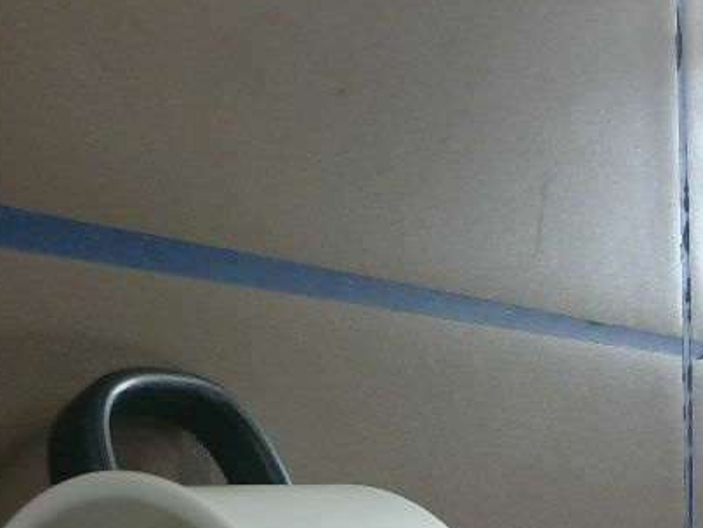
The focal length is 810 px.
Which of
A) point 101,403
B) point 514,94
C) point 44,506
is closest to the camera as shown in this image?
point 44,506

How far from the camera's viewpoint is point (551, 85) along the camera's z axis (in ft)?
1.178

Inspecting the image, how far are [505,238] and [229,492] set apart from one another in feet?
0.682

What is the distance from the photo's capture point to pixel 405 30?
291 mm

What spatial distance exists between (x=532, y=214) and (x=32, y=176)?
0.212 meters

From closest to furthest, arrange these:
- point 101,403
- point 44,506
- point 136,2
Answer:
point 44,506 → point 101,403 → point 136,2

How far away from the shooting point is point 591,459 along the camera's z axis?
35.8cm

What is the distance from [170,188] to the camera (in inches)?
8.56

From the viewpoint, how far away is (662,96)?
0.438 m

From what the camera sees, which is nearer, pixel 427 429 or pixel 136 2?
pixel 136 2

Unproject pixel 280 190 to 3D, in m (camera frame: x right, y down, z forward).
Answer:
(-0.022, -0.022, 0.244)

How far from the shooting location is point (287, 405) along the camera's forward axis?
0.239 m

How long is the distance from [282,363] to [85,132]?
8.6 centimetres

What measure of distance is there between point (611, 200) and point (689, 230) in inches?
3.46

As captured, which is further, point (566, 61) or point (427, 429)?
point (566, 61)

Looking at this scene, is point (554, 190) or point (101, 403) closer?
point (101, 403)

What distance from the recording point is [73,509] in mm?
141

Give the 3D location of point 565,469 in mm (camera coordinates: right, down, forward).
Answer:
(91, 87, 343)

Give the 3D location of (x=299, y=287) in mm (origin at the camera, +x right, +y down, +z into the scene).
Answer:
(-16, 7, 246)

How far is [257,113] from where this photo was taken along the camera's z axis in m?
0.240

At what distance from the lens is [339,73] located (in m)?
0.266

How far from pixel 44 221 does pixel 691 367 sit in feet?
1.187

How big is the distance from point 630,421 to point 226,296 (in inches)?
9.49
